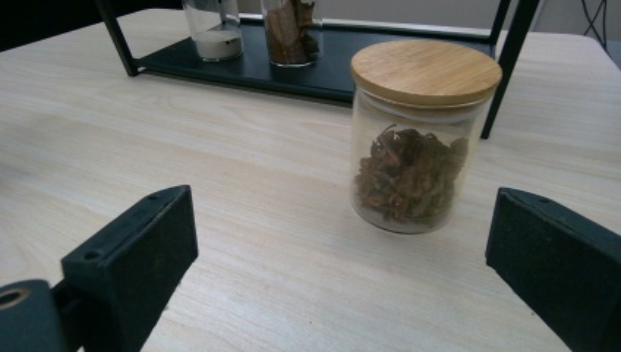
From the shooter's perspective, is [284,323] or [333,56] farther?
[333,56]

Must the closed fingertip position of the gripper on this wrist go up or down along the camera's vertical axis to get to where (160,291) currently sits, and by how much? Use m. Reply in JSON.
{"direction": "down", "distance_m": 0.017}

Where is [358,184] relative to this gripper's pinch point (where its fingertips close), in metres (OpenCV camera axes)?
(0.018, -0.002, 0.068)

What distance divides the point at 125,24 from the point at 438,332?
0.690 metres

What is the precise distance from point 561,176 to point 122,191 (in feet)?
0.979

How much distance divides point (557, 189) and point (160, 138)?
0.971 ft

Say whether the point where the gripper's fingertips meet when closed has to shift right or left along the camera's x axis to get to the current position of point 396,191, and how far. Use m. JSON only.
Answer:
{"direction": "right", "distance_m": 0.035}

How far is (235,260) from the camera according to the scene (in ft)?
0.563

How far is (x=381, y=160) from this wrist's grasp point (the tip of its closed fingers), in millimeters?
53

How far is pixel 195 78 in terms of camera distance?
1.191ft

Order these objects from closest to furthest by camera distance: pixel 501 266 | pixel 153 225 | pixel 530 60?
1. pixel 153 225
2. pixel 501 266
3. pixel 530 60

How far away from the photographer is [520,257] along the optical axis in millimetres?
80

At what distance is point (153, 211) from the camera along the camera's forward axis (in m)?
0.065

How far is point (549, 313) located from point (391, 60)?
119 millimetres

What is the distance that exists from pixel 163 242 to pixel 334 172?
0.552ft

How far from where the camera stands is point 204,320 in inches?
5.76

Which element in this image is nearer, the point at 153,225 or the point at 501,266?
the point at 153,225

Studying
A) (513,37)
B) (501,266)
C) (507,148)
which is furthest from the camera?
(507,148)

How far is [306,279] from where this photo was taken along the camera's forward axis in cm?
16.1

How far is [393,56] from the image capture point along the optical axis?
0.157 meters

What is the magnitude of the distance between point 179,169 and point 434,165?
0.584 ft

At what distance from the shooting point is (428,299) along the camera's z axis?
149 mm

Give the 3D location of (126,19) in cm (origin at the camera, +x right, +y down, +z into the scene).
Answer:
(-35.3, -30.1, 60.8)

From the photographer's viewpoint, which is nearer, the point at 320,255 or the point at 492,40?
the point at 320,255

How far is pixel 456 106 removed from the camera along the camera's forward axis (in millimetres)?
129

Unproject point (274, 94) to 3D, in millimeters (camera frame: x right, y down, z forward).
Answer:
(-36, -83, 326)

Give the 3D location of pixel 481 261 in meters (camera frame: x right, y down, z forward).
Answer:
(0.088, 0.044, 0.164)
